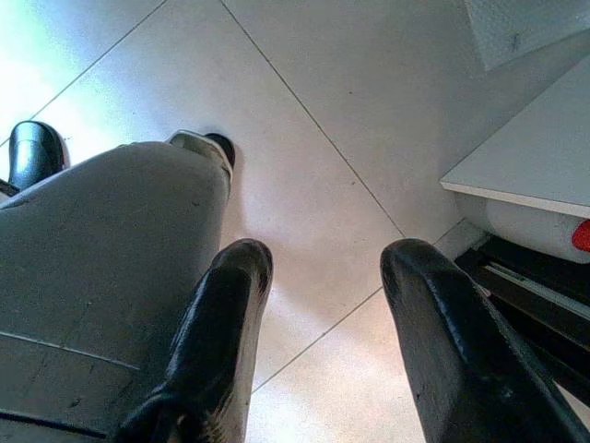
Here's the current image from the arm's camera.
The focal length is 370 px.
Operator: How far does the point at (103, 125) lie from the point of view of this shot, in centimetres? A rough figure will do.
Robot: About 54 cm from the camera.
Operator: how far apart the point at (375, 56) and the point at (291, 318)
Use centimetres. A rough figure will do.
Robot: Best guess: 46 cm.
Operator: In this picture, how far from the camera is the point at (461, 179), in centimetres? A rough figure will do.
Robot: Approximately 59 cm.
Operator: I'd like the distance from the camera to the point at (72, 106). Use centimetres. A rough figure will do.
Robot: The camera is 53 cm from the point at (72, 106).
Operator: The point at (239, 15) or the point at (291, 318): which one is farther away from the camera?
Robot: My answer is the point at (291, 318).
